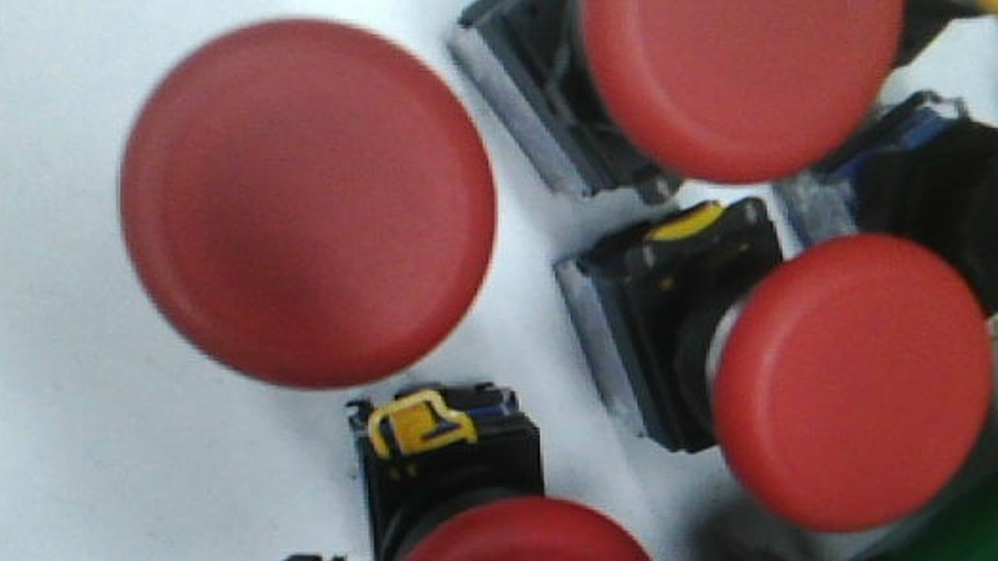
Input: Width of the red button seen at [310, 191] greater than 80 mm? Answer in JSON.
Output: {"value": false}
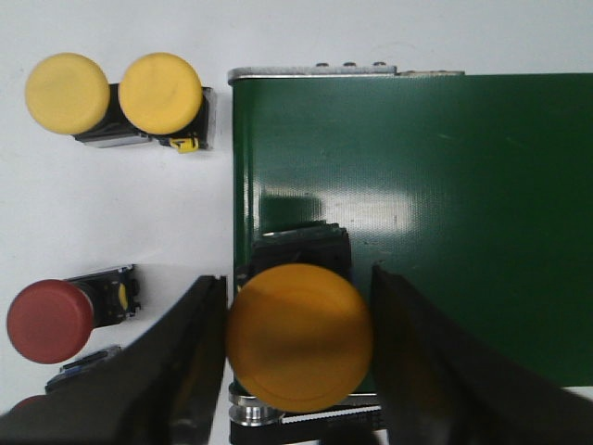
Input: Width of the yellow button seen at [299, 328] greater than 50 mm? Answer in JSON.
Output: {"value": false}
